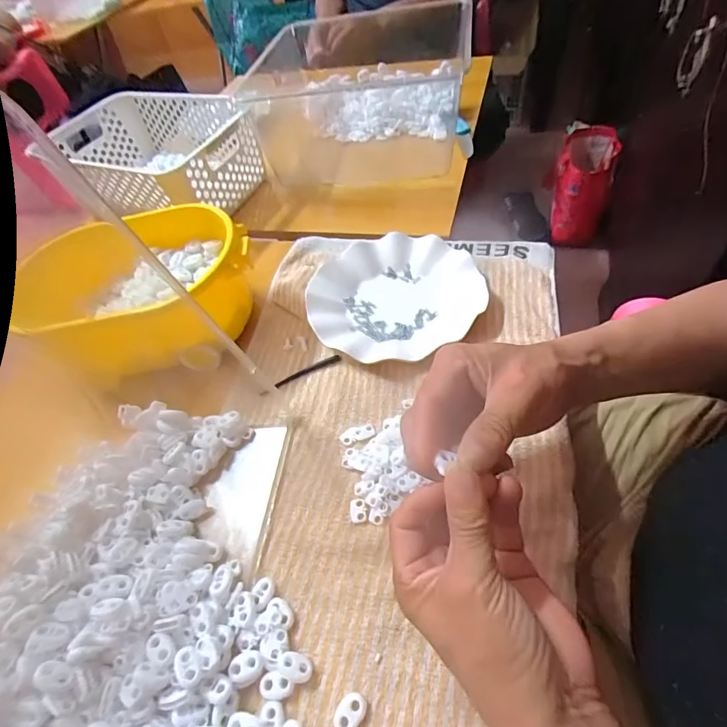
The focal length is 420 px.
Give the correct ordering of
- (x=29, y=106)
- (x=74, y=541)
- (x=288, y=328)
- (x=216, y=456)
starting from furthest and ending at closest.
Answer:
(x=29, y=106) → (x=288, y=328) → (x=216, y=456) → (x=74, y=541)

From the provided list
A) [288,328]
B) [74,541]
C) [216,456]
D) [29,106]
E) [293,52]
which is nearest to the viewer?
[74,541]

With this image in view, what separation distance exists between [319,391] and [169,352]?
0.527 feet

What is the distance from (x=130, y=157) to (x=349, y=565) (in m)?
0.78

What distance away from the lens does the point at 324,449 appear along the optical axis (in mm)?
370

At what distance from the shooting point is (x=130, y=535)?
0.32 metres

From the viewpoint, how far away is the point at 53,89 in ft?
5.50

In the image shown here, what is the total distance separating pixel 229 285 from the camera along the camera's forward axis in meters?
0.40

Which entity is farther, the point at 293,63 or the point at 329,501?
the point at 293,63

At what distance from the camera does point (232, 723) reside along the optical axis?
10.16 inches

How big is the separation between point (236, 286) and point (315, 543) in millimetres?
245

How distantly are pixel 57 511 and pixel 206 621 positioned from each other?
0.14 metres

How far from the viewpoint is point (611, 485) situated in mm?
384

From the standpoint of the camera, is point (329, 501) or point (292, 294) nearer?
point (329, 501)

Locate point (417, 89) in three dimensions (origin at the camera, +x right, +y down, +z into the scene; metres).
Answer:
(0.089, -0.453, 0.697)

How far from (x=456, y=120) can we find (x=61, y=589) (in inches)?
29.90

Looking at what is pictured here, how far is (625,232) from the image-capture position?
46.09 inches

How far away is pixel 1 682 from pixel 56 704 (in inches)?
1.40

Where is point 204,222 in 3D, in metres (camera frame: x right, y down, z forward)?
(-0.180, -0.159, 0.477)

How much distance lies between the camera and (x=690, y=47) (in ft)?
1.91

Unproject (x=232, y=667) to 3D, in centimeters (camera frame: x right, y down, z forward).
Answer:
(-8.5, 19.8, 27.5)

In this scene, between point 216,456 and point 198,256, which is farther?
point 198,256

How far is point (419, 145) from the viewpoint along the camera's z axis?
0.68 metres
